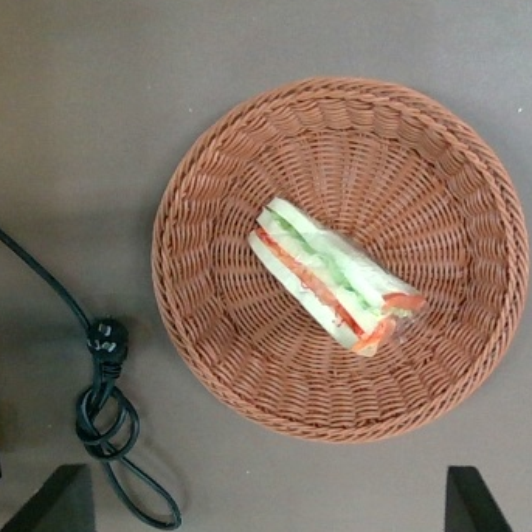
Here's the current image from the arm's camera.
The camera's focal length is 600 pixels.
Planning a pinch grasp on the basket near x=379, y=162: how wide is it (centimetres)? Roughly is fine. 29cm.
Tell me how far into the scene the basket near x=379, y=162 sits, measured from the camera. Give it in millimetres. 481mm.
